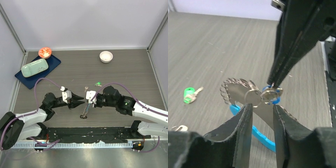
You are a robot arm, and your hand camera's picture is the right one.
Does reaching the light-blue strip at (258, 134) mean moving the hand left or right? left
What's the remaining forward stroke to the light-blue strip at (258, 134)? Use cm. 2.5
